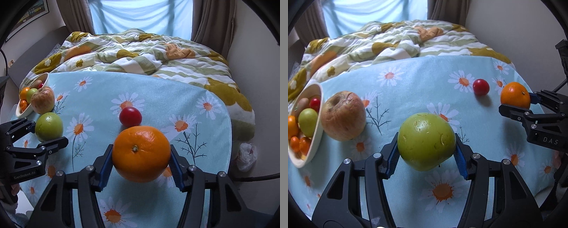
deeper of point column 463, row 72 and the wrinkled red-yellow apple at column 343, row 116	point column 463, row 72
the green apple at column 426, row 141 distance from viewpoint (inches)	3.0
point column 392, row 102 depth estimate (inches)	6.7
